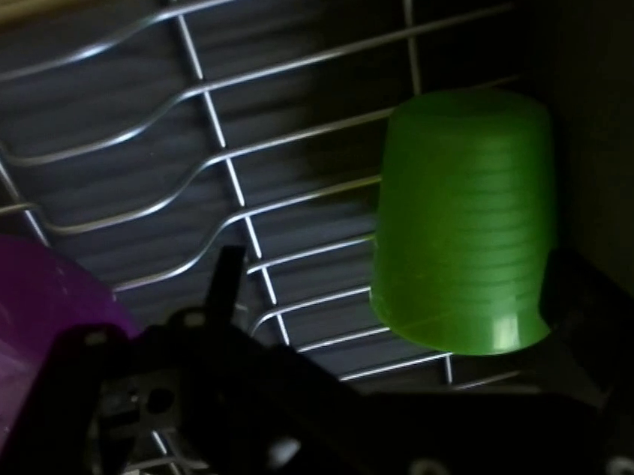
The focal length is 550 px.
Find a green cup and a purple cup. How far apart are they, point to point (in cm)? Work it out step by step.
Green cup: at (465, 240), depth ≈ 19.2 cm
Purple cup: at (18, 294), depth ≈ 19.3 cm
Gap in the image plane ≈ 15.7 cm
Depth gap = 19.3 − 19.2 = 0.1 cm
Straight-line distance = √(gap in the image plane² + depth gap²) = √(15.7² + 0.1²) = 15.7 cm
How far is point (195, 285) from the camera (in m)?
0.268
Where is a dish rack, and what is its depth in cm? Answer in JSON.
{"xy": [135, 172], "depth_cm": 24.1}
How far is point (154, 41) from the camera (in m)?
0.214
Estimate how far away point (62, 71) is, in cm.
21.6
